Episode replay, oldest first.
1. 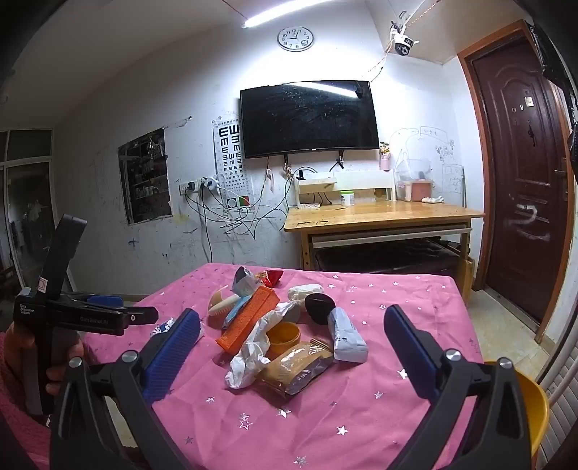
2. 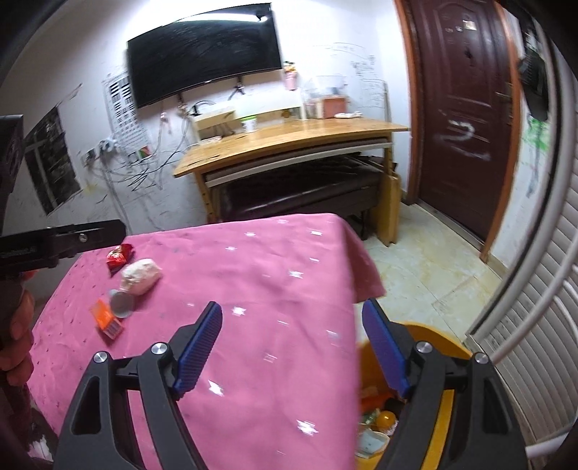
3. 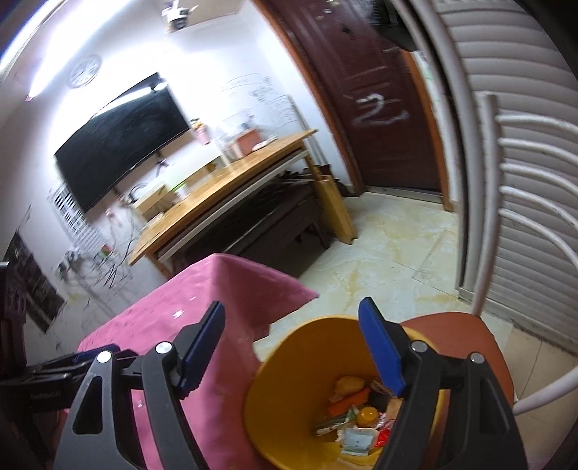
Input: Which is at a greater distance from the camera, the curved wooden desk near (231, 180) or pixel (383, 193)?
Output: My answer is pixel (383, 193).
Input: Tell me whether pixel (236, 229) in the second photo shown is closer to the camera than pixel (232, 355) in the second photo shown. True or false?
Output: false
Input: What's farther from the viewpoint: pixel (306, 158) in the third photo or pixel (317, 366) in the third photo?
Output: pixel (306, 158) in the third photo
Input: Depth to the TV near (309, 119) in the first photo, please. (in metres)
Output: That's 1.42 meters.
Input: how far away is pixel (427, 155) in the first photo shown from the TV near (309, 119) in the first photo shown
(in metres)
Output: Close to 1.03 meters.
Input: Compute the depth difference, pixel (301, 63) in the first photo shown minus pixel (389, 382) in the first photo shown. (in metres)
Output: Approximately 1.14 meters.
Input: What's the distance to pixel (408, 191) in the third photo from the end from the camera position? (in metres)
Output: Around 1.45 meters.
